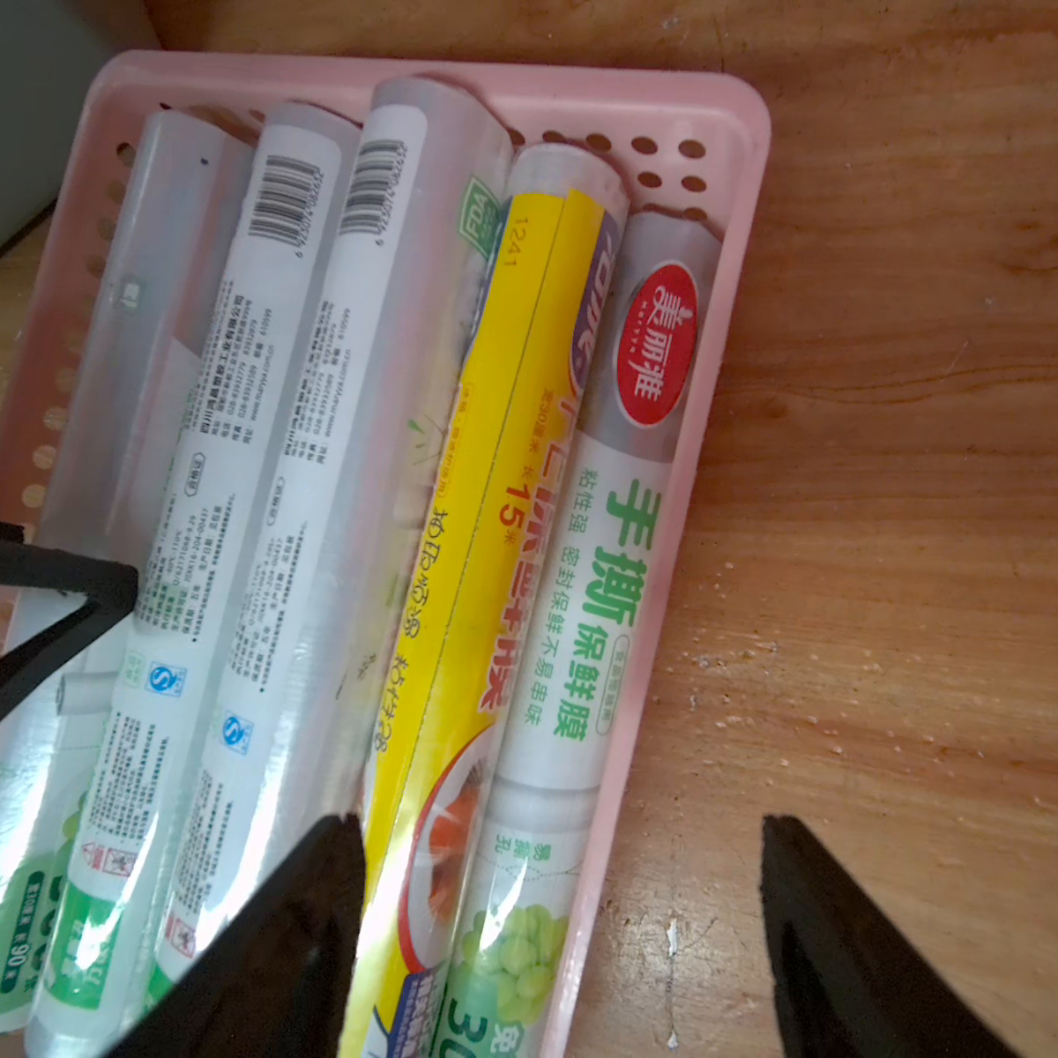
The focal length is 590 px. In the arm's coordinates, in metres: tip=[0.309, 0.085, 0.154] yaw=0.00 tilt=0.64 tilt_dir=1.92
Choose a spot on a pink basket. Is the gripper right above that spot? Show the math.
Pink basket: at (681, 130)
Going straight down, the gripper lands at: (633, 763)
Error right in the image ≈ 0.015 m
Error up in the image ≈ 0.167 m
Image right, in the arm's axes = (cos(yaw), sin(yaw)) = (cos(0.00), sin(0.00)) = (1.000, 0.000)
Image up, in the arm's axes = (-sin(yaw), cos(yaw)) = (0.000, 1.000)
Move = error right × image right + error up × image up = 0.015 × (1.000, 0.000) + 0.167 × (0.000, 1.000) = (0.015, 0.167) m
New position = tip + move = (0.309, 0.085) + (0.015, 0.167) = (0.324, 0.252) m
Length of the move = √(0.015² + 0.167²) = 0.168 m
Lined up (within 0.02 m)? 0.168 ≥ 0.02, so no
